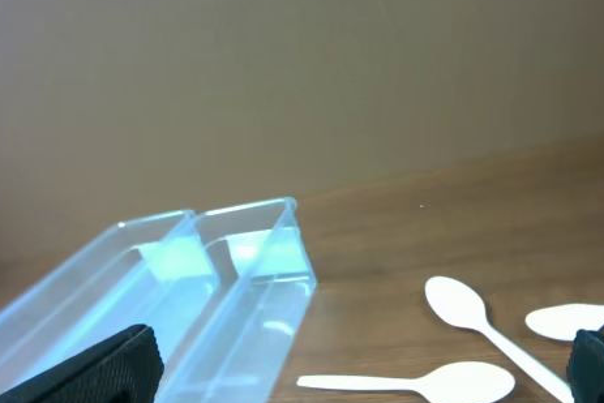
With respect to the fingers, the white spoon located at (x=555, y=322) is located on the right.
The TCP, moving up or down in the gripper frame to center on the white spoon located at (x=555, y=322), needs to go 5.8 inches down.
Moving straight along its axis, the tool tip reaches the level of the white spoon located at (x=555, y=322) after 6.9 inches.
